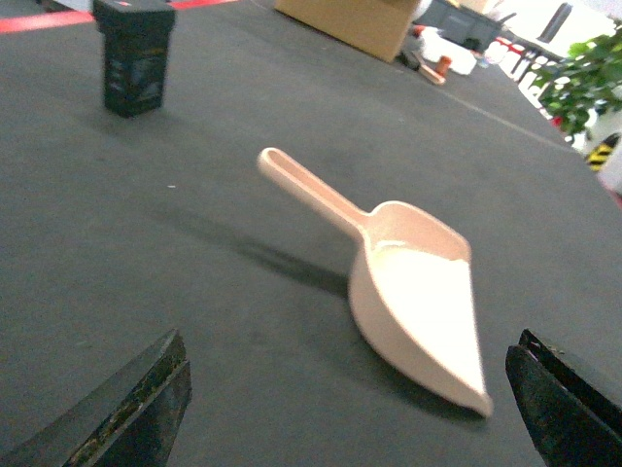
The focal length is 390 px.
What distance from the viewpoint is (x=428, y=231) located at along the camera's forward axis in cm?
50.7

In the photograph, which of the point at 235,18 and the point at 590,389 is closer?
the point at 590,389

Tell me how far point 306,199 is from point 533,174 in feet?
2.655

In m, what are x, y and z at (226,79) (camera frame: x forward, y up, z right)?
(0.790, 0.332, -0.191)

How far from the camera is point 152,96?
54.4cm

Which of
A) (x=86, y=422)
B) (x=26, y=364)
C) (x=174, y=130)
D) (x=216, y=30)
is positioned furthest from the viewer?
(x=216, y=30)

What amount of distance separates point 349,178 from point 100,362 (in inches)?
17.51

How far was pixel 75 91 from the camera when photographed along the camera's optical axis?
53.4 cm

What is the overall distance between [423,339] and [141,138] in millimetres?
419

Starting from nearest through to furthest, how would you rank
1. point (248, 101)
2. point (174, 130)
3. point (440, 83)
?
point (174, 130), point (248, 101), point (440, 83)

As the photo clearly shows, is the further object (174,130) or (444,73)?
(444,73)

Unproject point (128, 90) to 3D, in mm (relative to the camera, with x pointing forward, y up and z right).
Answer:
(500, 196, -248)

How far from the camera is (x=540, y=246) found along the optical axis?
2.149ft

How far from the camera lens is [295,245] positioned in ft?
1.448

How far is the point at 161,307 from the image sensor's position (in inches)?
12.67

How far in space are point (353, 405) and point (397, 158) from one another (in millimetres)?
554

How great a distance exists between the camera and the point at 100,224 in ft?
1.204

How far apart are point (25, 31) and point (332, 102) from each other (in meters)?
0.574

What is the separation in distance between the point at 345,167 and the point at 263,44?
63.9 cm

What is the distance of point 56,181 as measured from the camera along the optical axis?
39.2 cm

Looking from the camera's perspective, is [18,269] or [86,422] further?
[18,269]

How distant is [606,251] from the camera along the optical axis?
0.729 meters

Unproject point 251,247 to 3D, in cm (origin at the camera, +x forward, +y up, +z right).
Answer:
(41.5, -0.5, -7.4)
